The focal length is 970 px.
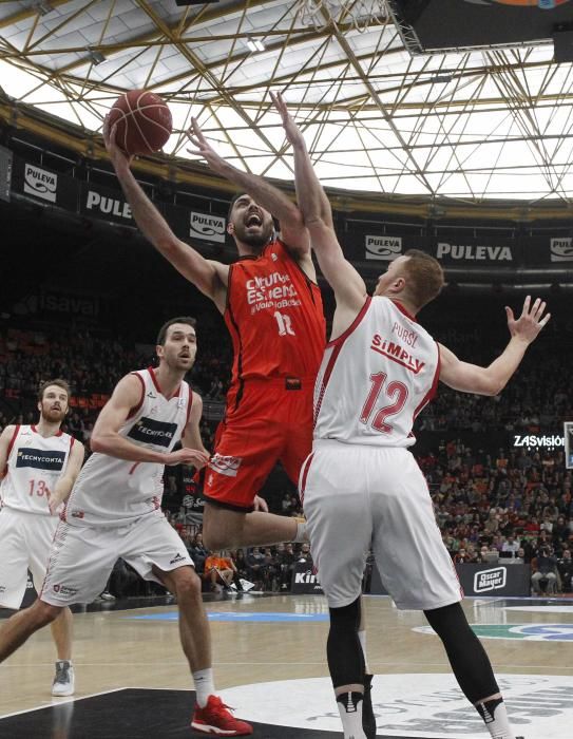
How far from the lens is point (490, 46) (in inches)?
471

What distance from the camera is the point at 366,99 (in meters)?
25.9

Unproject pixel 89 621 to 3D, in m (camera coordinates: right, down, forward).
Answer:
(-2.39, 3.05, 11.73)

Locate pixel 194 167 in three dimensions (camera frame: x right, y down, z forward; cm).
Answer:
(-277, -609, 2917)

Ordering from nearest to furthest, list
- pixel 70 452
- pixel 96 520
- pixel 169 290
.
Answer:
pixel 96 520
pixel 70 452
pixel 169 290

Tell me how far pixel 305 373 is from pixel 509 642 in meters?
5.41

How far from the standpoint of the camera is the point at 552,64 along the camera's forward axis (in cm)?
2384

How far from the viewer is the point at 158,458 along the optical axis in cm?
476

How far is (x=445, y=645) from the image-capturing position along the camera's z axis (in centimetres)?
346

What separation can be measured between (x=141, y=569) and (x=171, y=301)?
2733 cm

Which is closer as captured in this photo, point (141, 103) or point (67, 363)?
point (141, 103)

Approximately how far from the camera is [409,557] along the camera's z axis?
3.51 metres

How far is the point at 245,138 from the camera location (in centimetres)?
2789

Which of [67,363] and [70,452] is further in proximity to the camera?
[67,363]

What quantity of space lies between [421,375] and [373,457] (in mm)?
439

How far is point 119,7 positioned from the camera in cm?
2125

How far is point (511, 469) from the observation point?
28375mm

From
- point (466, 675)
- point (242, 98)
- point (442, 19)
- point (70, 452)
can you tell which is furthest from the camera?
point (242, 98)

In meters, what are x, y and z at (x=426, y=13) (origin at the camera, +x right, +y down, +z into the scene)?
(1.60, -4.05, 11.01)

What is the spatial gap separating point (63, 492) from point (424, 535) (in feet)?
11.5

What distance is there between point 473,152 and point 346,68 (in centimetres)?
612

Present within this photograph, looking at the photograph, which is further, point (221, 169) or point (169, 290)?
point (169, 290)

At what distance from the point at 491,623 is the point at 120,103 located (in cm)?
873
